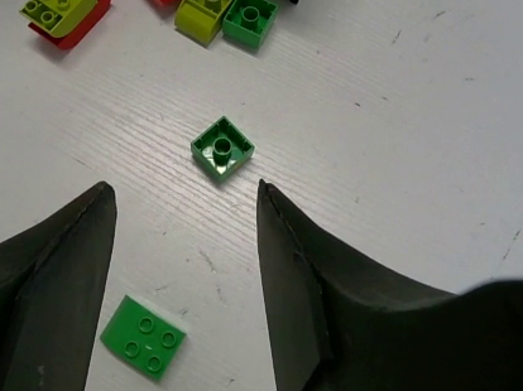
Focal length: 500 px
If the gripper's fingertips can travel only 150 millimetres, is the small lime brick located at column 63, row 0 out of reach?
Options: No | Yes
Yes
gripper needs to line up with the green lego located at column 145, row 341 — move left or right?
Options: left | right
left
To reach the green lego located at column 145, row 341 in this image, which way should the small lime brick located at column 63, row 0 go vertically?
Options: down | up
down
